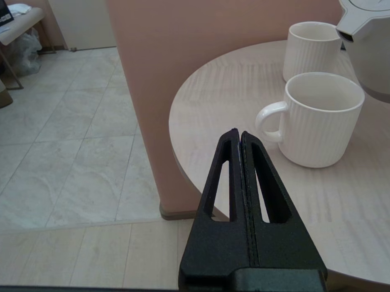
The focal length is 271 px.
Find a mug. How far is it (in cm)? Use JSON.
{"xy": [318, 120], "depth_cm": 29.3}
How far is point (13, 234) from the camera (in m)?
1.050
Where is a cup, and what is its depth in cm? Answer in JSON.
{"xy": [309, 50], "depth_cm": 43.4}
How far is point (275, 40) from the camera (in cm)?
64.8
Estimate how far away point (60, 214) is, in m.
1.100
